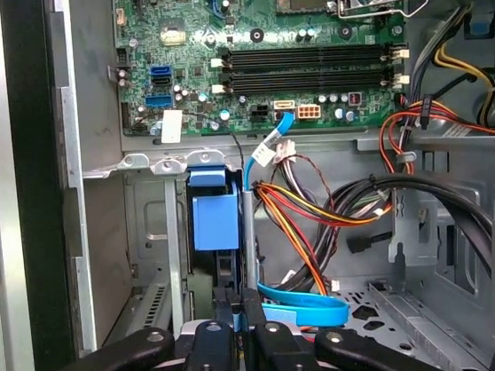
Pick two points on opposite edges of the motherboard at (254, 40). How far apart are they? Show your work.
Physical size ~ 24.6 cm
Edge pixels: (116, 43), (404, 38)
Size in the image = sqrt((404 - 116)**2 + (43 - 38)**2) = 288 px
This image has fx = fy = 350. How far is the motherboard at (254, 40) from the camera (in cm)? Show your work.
Depth = focal length * physical size / size in the image = 350 * 24.6 / 288 = 29.9 cm
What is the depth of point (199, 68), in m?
0.297
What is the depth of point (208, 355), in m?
0.094
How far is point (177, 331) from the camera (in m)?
0.175
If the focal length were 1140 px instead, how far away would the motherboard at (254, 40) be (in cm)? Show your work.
Depth = focal length * physical size / size in the image = 1140 * 24.6 / 288 = 97.4 cm
